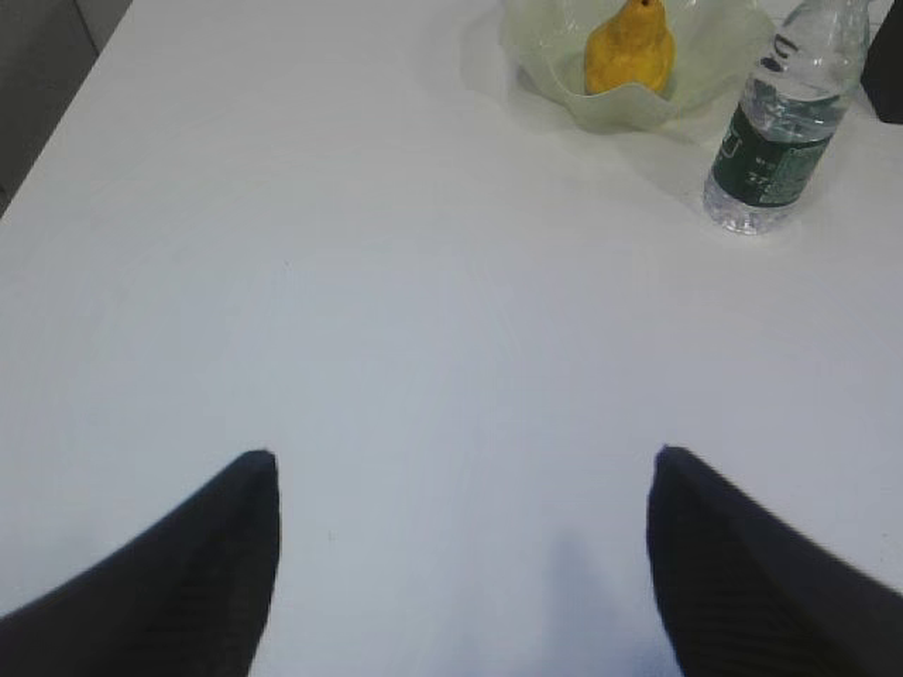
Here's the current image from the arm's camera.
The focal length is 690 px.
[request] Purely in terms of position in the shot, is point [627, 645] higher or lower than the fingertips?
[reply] lower
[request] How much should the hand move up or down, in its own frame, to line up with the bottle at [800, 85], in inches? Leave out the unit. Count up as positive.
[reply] 2.0
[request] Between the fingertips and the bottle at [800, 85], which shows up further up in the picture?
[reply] the bottle at [800, 85]
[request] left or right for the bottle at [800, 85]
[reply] right
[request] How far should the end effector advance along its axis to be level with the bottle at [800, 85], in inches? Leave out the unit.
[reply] 12.5
